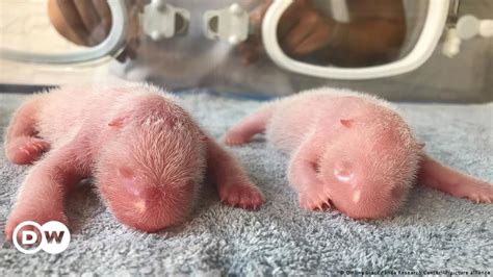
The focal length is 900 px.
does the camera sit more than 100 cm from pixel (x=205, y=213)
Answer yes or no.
No
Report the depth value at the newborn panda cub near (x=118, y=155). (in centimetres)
52.1
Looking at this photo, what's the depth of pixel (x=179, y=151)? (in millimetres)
523
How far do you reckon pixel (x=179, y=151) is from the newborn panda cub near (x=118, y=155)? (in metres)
0.036
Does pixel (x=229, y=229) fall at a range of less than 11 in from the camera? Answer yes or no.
No
